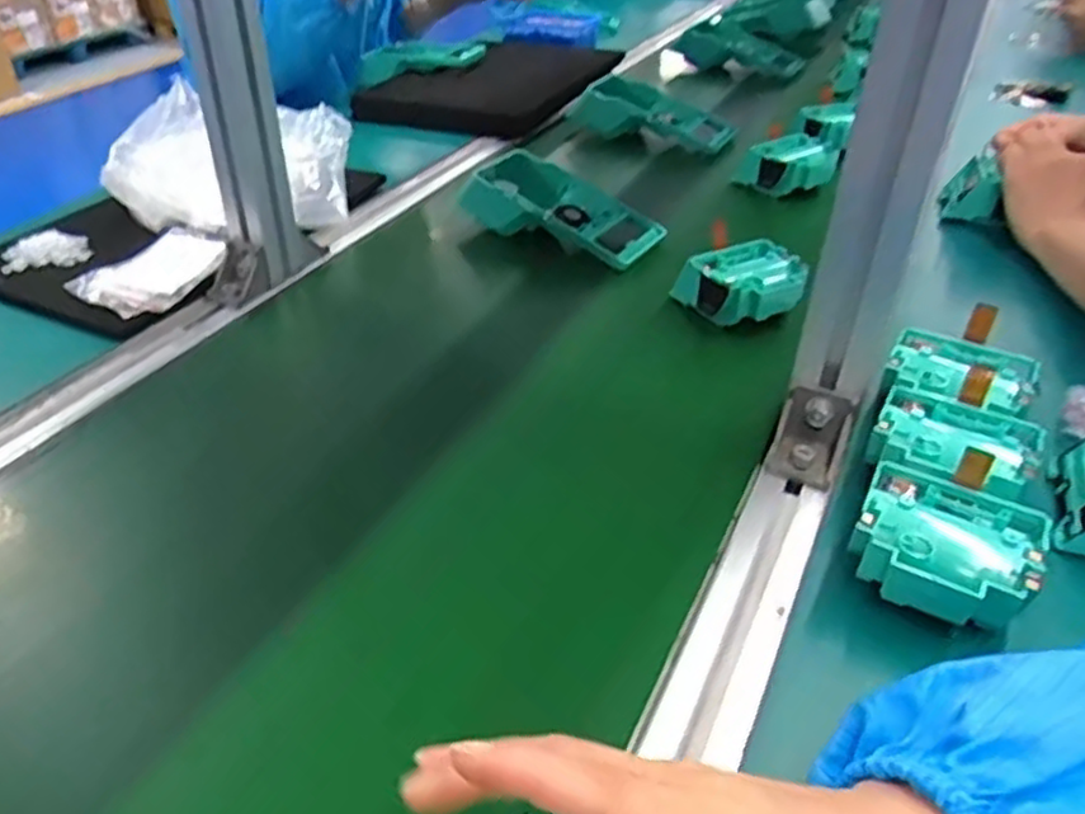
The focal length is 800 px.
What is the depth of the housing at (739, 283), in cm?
61.1
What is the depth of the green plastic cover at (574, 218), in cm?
74.3
